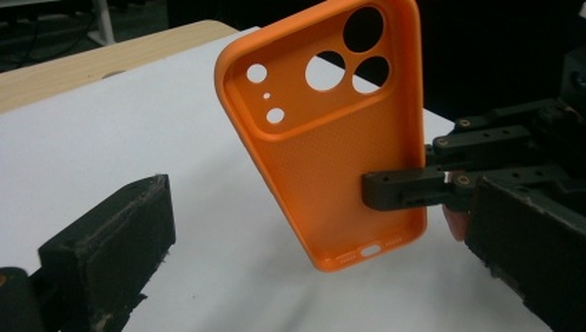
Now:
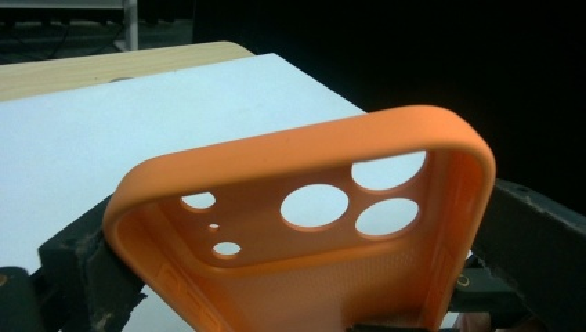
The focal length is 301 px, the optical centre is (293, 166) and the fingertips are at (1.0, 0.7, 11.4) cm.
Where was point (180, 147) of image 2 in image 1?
[184, 132]
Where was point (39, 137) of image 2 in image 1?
[53, 140]
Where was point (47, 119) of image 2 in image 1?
[55, 122]
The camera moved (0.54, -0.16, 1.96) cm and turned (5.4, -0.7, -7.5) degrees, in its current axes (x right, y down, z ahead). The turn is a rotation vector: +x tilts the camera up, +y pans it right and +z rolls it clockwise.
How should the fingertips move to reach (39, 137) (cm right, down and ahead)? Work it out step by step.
Match in image 1: (53, 140)
Lens distortion: small
Corrected for the turn = (53, 140) rotated by (-5.4, 0.7, 7.5) degrees = (64, 138)
Disparity in x = 64 - 39 = 25 px
Pixels from centre = 64 - 293 = -229 px
Depth = (focal length · move right - pixels from centre · move ahead) / disparity = (301 · 0.54 - (-229) · 1.96) / 25 = (162.54 - (-448.84)) / 25 = 611.38 / 25 = 24.5 cm
Right of the camera ≈ -20.9 cm
Down from the camera ≈ -2.4 cm
From the fingertips = (right, down, depth) - fingertips = (-20.9, -2.4, 24.5) - (1.0, 0.7, 11.4) = (-21.9, -3.1, 13.1) cm
Would the fingertips close on that exact spot? no
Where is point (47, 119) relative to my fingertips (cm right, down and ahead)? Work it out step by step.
Match in image 1: (55, 122)
Lens distortion: small
Corrected for the turn = (55, 122) rotated by (-5.4, 0.7, 7.5) degrees = (70, 121)
Disparity in x = 70 - 47 = 23 px
Pixels from centre = 70 - 293 = -223 px
Depth = (focal length · move right - pixels from centre · move ahead) / disparity = (301 · 0.54 - (-223) · 1.96) / 23 = (162.54 - (-437.08)) / 23 = 599.62 / 23 = 26.1 cm
Right of the camera ≈ -21.5 cm
Down from the camera ≈ -4.1 cm
From the fingertips = (right, down, depth) - fingertips = (-21.5, -4.1, 26.1) - (1.0, 0.7, 11.4) = (-22.5, -4.8, 14.7) cm
Would the fingertips close on that exact spot? no
